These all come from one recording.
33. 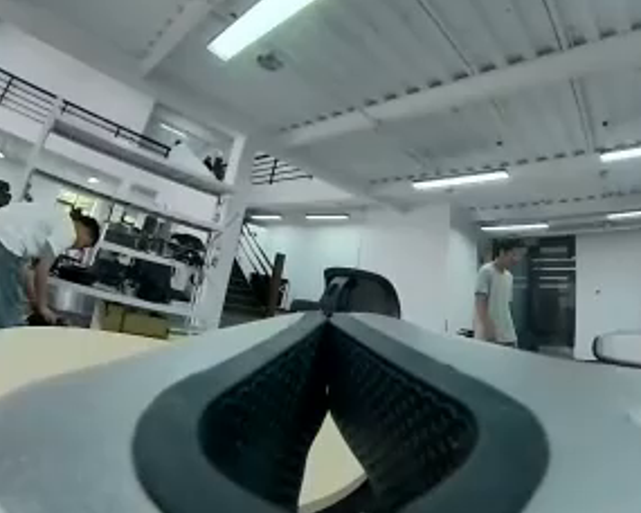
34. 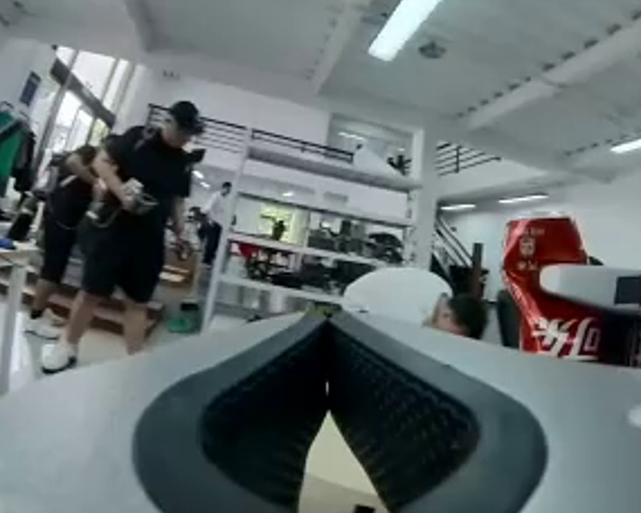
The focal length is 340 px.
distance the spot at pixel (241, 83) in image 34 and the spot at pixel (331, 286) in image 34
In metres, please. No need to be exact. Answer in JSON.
{"value_m": 2.3}
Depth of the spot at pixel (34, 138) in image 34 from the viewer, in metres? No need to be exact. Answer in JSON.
{"value_m": 3.5}
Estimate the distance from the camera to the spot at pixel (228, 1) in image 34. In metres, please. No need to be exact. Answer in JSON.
{"value_m": 2.2}
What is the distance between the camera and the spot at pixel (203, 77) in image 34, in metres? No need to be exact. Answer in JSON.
{"value_m": 3.2}
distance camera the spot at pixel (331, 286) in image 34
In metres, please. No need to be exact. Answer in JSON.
{"value_m": 3.3}
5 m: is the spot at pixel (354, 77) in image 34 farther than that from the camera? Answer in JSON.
{"value": false}
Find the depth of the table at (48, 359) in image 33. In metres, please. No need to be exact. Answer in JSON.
{"value_m": 0.8}
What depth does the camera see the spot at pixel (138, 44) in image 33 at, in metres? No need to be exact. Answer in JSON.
{"value_m": 2.6}
